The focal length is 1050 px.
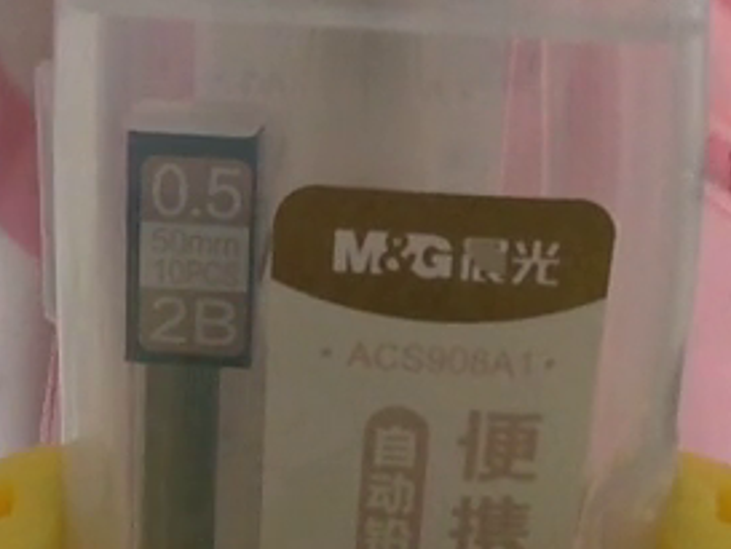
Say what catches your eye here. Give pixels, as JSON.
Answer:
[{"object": "clear plastic case", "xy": [376, 220]}]

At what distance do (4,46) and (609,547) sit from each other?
0.190 m

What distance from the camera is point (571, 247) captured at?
0.243 feet

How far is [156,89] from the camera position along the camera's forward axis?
0.074 meters

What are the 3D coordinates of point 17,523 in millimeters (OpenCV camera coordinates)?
(-26, 18, 79)

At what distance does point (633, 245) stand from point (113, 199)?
0.038 meters

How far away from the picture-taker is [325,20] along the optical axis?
0.239ft

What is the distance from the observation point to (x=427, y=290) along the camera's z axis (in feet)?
0.247

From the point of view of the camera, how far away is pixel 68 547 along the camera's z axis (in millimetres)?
83

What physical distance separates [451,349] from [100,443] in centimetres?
2.8

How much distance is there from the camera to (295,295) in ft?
0.250

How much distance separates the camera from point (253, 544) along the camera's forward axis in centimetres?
8.1

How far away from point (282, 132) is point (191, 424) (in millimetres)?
23

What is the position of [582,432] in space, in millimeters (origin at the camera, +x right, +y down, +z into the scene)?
(16, 11, 78)

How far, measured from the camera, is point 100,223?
7.7 cm
